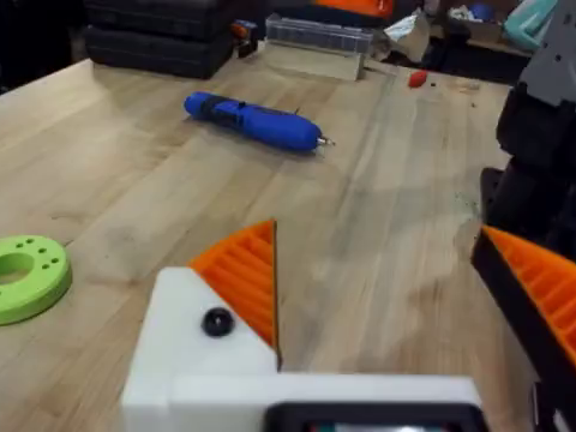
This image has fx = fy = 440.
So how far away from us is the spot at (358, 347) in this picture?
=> The depth is 13.6in.
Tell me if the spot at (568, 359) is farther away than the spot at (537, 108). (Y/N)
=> N
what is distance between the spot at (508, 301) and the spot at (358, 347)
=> 7.2in or so.
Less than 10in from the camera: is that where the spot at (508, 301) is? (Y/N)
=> Y
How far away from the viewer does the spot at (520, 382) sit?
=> Estimated at 13.2in.
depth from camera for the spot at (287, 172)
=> Approximately 21.7in.
